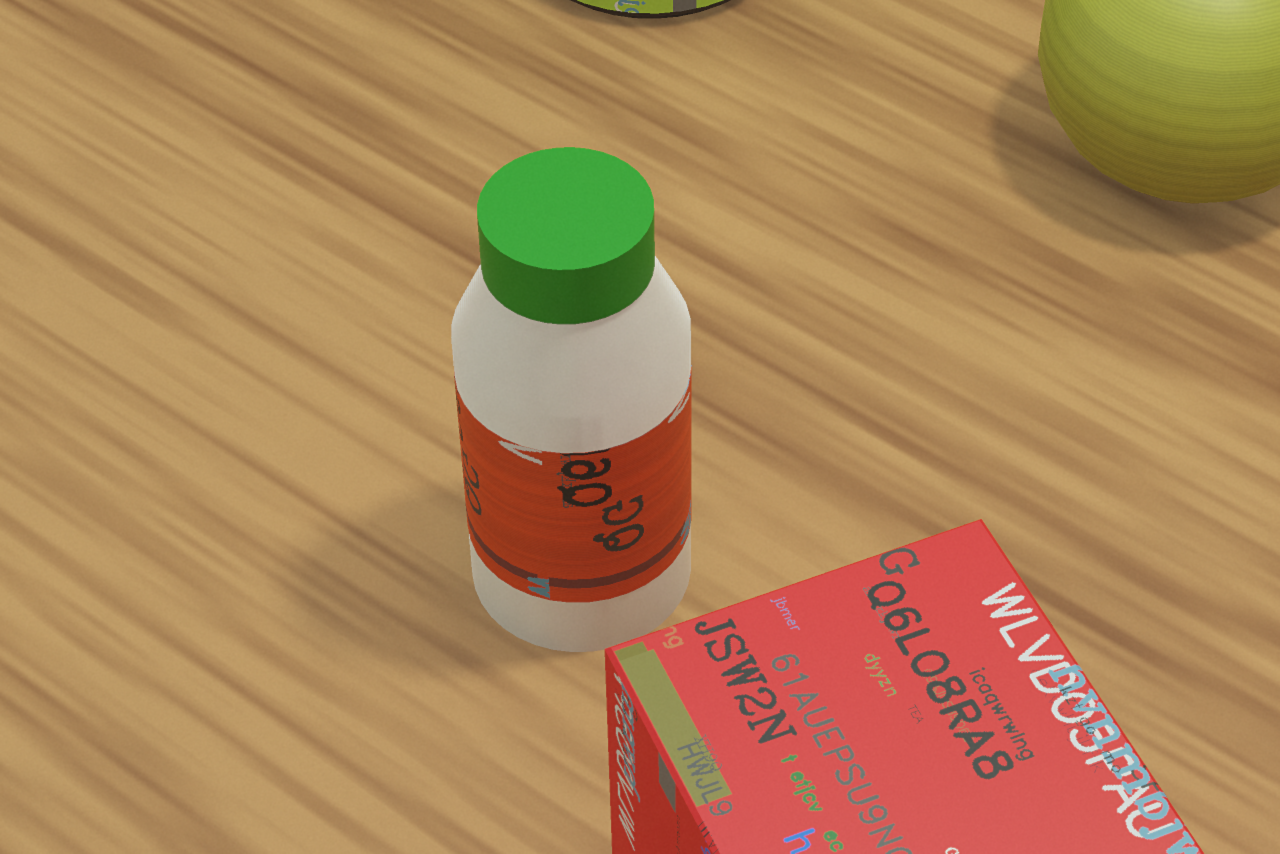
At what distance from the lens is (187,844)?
51.4 cm

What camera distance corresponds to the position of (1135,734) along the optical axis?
52.8 cm

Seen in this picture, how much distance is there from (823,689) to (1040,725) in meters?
0.03

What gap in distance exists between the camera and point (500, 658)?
541mm

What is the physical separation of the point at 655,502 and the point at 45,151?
0.638 ft

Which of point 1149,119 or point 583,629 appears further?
point 1149,119

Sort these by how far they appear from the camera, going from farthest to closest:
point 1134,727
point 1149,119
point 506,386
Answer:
point 1149,119, point 1134,727, point 506,386

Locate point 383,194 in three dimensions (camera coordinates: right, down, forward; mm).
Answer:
(-56, -51, 627)

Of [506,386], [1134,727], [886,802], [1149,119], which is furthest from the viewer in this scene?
[1149,119]

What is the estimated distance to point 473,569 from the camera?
54.8 centimetres

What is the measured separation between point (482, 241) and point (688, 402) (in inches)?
2.10

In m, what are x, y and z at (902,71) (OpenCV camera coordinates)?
(0.059, -0.081, 0.652)

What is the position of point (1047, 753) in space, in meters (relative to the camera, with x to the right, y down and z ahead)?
(0.061, 0.049, 0.430)

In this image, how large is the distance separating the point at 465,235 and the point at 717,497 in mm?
91

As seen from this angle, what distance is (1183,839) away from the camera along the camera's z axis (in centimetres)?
42.0

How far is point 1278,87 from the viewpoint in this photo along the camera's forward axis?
1.898ft

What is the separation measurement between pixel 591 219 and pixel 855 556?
0.351 feet

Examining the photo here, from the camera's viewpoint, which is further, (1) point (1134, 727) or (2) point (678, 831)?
(1) point (1134, 727)

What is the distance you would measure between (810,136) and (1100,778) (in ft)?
0.80

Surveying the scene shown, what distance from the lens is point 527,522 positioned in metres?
0.52

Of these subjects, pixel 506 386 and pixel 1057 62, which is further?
pixel 1057 62

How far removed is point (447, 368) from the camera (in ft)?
1.94

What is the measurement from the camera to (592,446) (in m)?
0.50
